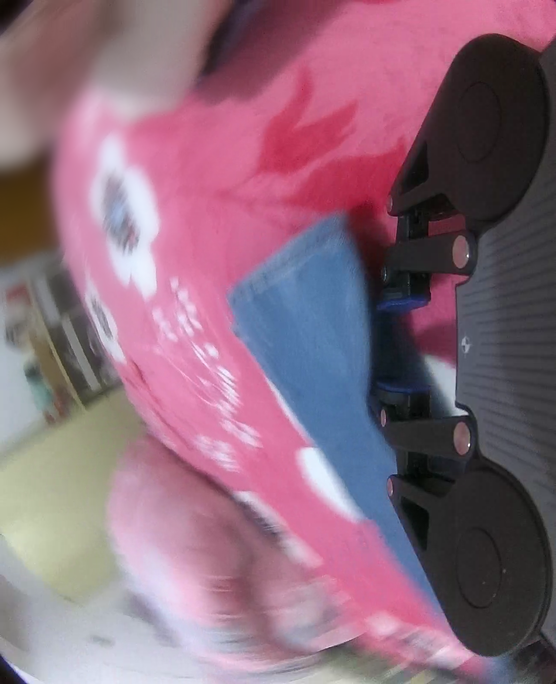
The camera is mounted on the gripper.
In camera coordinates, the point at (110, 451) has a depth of 60.4 in.
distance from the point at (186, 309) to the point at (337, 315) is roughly 8.3 in
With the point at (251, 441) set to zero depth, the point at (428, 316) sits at -8.1 in.
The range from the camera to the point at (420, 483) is 2.9 in.
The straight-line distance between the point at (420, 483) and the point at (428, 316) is 3.7 in.
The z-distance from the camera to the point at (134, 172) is 10.5 in.
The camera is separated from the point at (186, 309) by 12.0 in.
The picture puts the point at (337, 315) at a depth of 5.4 in.
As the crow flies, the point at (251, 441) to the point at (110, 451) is 63.9 in.
